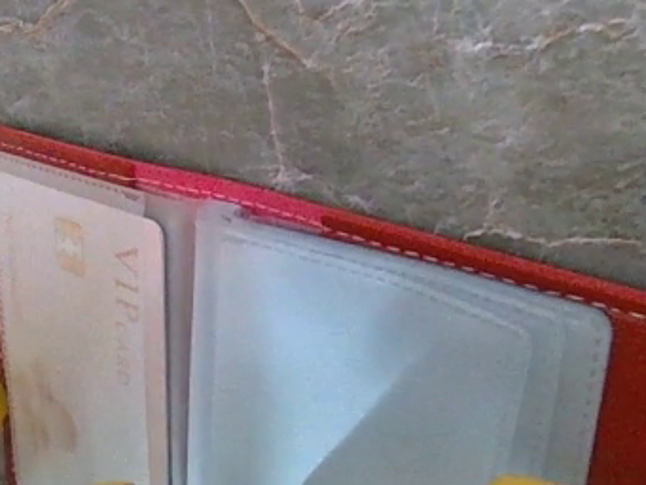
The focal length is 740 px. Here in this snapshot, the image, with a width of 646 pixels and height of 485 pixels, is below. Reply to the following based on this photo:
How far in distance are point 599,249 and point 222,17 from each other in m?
0.070

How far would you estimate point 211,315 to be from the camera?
0.135 m

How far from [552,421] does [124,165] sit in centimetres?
8.9

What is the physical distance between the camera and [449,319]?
4.21 inches

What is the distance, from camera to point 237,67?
124 mm

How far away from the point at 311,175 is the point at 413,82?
0.079ft

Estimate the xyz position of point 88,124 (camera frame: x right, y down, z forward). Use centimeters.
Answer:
(-4.8, -2.4, 15.0)

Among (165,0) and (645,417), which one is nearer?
(645,417)

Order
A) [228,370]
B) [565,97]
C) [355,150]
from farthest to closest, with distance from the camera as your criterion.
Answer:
1. [228,370]
2. [355,150]
3. [565,97]

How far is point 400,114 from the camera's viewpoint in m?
0.108

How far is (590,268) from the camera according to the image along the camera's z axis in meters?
0.098

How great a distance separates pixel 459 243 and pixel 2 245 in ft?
0.367

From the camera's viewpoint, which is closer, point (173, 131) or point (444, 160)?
point (444, 160)

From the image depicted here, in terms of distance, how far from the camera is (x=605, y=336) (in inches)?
3.78

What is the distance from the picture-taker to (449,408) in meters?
0.111

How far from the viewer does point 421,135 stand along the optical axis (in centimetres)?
10.7

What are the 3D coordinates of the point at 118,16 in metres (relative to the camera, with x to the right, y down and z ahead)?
(-0.038, -0.042, 0.137)

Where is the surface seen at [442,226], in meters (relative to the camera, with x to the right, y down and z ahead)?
(0.017, -0.002, 0.109)

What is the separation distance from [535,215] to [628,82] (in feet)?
0.068

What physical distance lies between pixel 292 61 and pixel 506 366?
0.186ft

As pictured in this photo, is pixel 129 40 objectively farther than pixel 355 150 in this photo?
Yes

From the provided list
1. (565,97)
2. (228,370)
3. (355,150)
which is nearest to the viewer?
(565,97)

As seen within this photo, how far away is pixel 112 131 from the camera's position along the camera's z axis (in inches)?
5.73
